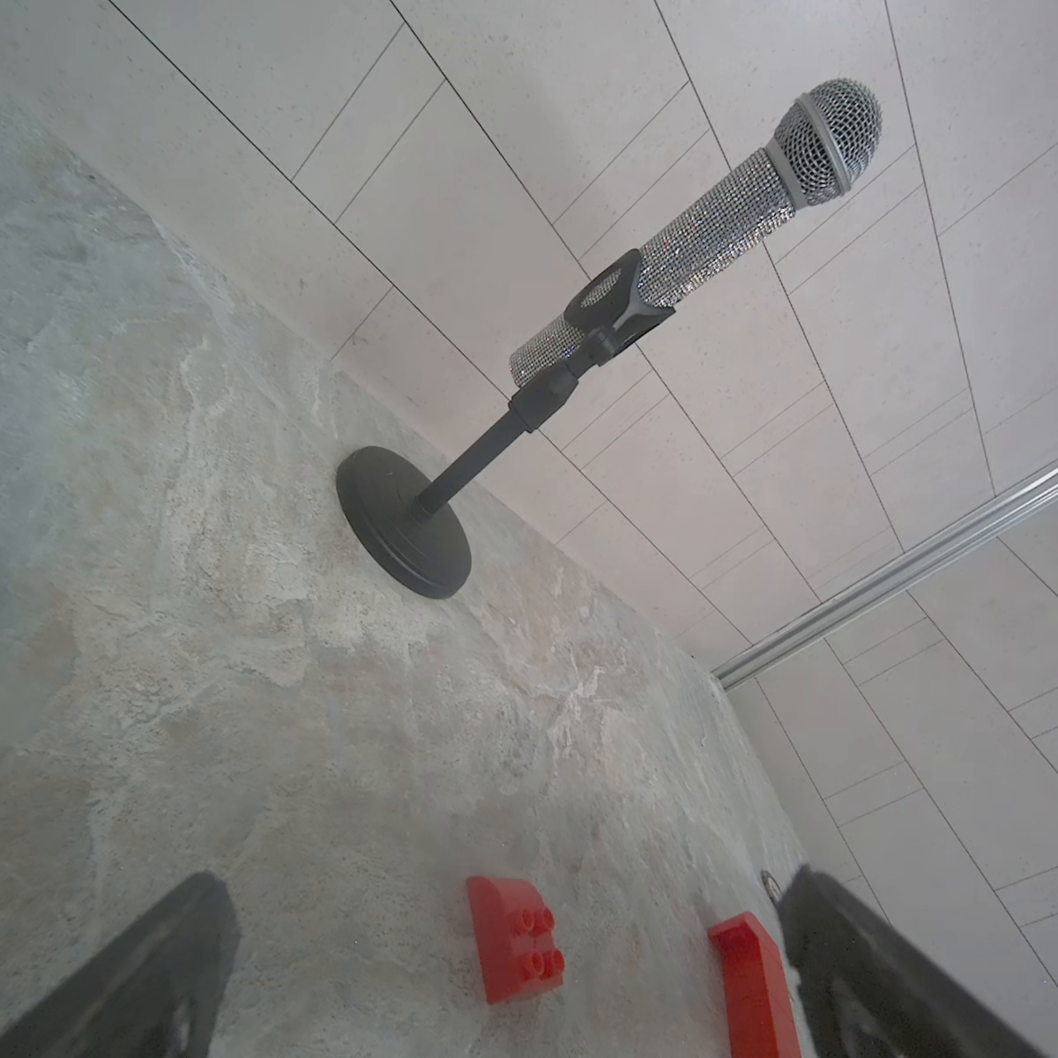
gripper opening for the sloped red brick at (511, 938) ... 35 mm
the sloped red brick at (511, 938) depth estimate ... 244 mm
